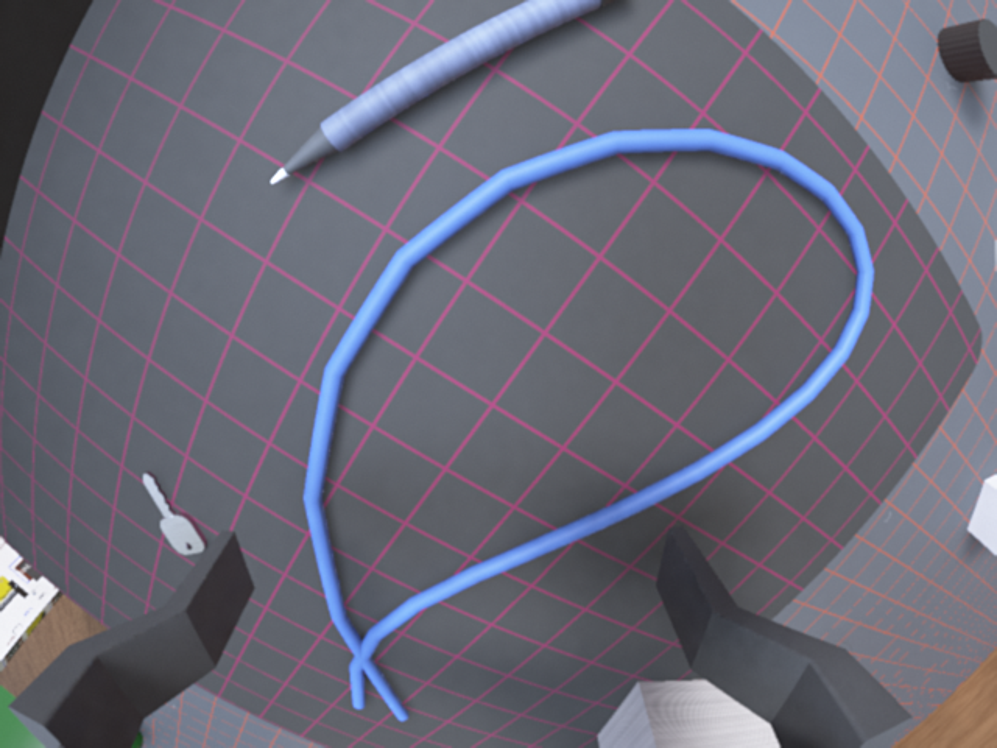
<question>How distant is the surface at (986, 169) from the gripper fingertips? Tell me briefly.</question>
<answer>About 253 mm from the surface at (986, 169).</answer>
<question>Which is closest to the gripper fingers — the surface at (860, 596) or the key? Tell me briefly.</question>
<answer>Nearer: the key</answer>
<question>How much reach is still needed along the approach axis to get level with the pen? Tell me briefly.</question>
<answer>35 mm in the pointing direction.</answer>
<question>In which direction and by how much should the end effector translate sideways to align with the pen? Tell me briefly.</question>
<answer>About 2 mm to the left.</answer>
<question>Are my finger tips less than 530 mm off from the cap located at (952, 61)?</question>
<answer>Yes.</answer>
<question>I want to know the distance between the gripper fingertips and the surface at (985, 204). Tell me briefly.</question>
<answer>Around 245 mm to the surface at (985, 204).</answer>
